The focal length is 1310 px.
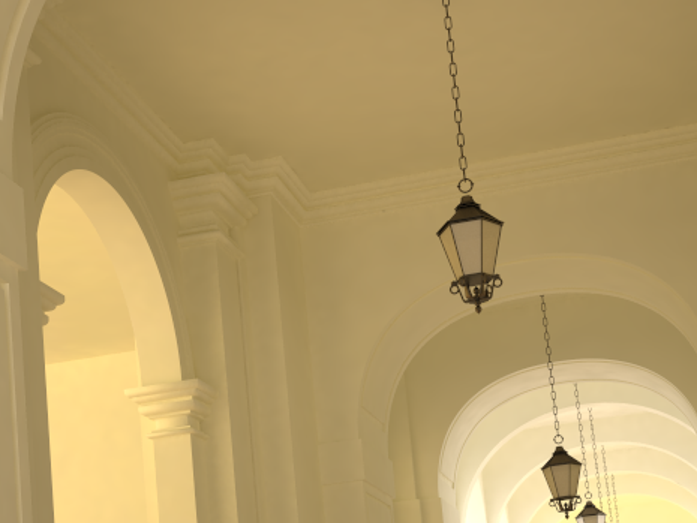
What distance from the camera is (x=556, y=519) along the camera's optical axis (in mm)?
33368

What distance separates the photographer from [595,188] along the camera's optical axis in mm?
13468

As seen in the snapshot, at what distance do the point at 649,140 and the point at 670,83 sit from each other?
3.45 ft

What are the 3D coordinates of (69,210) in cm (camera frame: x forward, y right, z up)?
(1416, -290, 50)

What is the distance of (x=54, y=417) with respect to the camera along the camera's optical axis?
1921 centimetres

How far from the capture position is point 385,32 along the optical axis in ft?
36.3

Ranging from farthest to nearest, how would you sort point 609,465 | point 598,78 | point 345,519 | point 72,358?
point 609,465 > point 72,358 > point 345,519 > point 598,78

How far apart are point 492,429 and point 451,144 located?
34.7ft

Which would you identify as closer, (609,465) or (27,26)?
(27,26)

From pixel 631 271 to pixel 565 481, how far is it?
10.3 feet

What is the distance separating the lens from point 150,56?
36.4 ft

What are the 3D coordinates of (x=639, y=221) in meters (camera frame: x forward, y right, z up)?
(13.26, 2.88, 0.39)

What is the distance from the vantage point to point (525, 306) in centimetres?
1794

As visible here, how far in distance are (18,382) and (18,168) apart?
2.58 metres

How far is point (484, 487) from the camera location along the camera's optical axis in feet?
86.6

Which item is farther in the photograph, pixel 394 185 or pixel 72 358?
pixel 72 358

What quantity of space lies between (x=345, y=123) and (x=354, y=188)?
4.75ft

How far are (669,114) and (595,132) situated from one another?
27.9 inches

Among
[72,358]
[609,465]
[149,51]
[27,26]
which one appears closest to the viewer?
[27,26]

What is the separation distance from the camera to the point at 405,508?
17.4 m

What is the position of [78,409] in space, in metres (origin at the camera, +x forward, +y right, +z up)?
(19.14, -3.92, -2.14)

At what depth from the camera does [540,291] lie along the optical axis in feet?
48.0

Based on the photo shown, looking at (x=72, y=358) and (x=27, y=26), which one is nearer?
(x=27, y=26)
